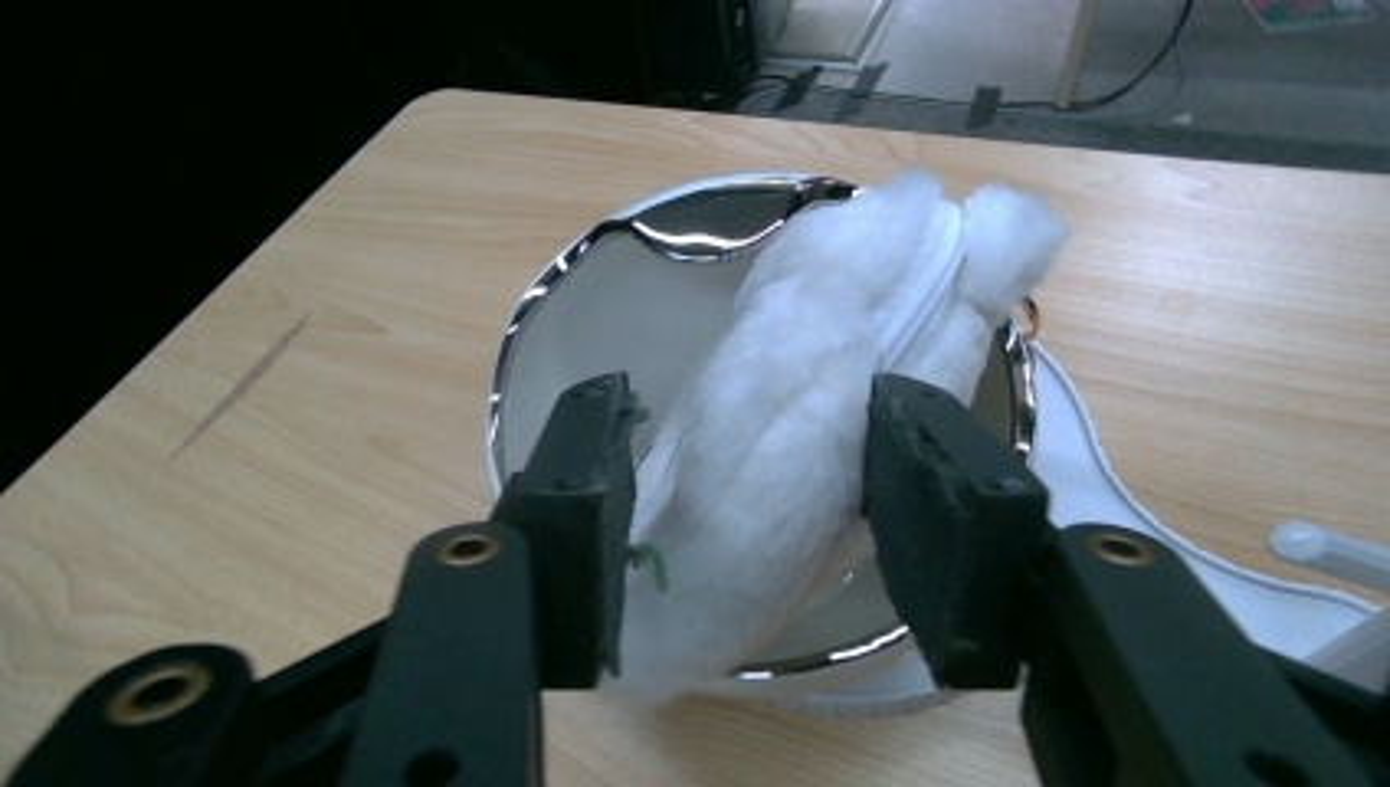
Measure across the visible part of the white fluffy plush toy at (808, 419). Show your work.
Real span ≈ 9.6 cm
Edges: (640, 697), (943, 198)
Span in pixels = √((943 - 640)² + (697 - 198)²) = 584 px
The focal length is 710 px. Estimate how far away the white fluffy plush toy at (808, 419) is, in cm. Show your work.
Depth = focal length · real span / span in pixels = 710 · 9.6 / 584 = 11.7 cm
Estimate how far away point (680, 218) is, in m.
0.172
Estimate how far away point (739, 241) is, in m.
0.166
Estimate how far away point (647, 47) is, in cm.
136.0
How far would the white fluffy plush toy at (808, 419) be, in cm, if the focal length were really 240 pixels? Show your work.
Depth = focal length · real span / span in pixels = 240 · 9.6 / 584 = 3.9 cm
